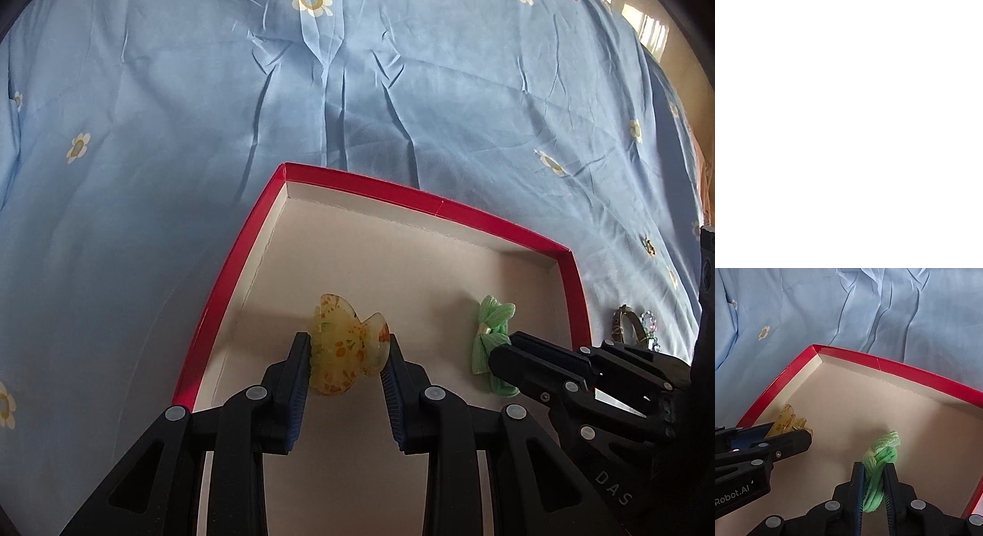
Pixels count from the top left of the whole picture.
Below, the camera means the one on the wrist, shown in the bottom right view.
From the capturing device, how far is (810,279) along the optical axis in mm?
341

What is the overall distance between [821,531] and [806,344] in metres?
0.314

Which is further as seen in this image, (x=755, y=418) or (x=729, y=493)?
(x=755, y=418)

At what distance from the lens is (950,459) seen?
11.2 cm

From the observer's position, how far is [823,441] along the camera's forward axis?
0.164 metres

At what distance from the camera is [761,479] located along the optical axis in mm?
87

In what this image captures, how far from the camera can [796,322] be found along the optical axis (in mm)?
384

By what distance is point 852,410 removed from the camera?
17.3 centimetres

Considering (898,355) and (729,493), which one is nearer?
(729,493)

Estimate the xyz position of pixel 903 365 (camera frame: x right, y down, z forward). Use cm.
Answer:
(4.3, -3.0, 14.8)

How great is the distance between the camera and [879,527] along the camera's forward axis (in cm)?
10.1

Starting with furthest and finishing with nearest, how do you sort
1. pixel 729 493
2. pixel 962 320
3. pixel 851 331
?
pixel 851 331, pixel 962 320, pixel 729 493

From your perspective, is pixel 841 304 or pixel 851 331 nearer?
pixel 851 331

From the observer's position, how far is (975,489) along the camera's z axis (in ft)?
0.291

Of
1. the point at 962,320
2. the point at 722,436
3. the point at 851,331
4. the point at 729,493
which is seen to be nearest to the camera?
the point at 729,493

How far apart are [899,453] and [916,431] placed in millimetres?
22

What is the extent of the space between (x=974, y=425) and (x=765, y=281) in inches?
22.17

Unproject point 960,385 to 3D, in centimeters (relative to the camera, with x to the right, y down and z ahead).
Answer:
(7.6, -1.3, 11.8)

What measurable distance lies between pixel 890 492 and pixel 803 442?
88mm

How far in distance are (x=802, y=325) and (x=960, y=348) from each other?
0.311 metres

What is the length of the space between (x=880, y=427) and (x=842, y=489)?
7.0cm

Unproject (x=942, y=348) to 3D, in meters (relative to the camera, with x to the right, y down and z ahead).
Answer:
(0.089, -0.054, 0.166)

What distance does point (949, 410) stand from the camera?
5.23 inches
